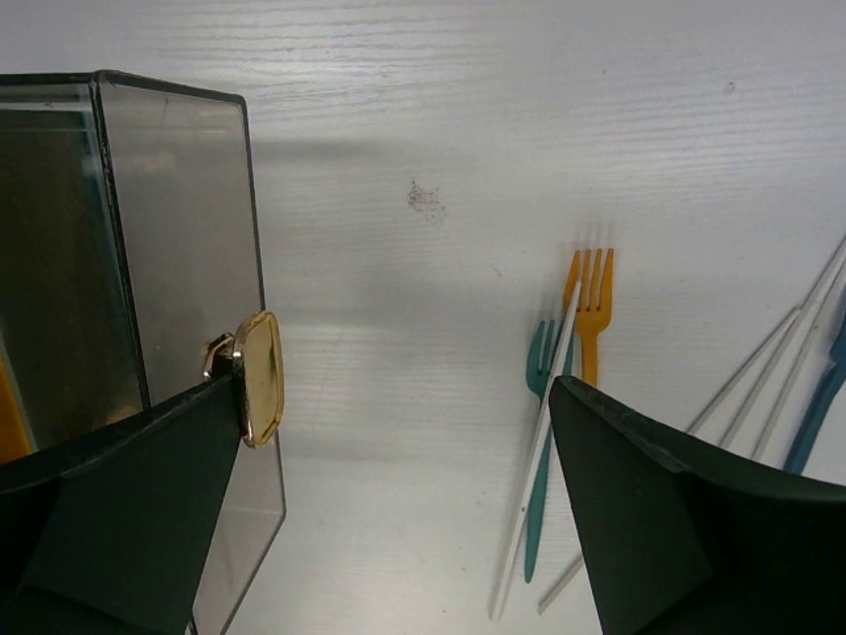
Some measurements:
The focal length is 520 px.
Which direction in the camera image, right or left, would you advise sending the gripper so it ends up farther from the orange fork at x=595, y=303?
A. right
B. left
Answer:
B
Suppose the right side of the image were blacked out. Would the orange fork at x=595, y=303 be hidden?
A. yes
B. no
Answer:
A
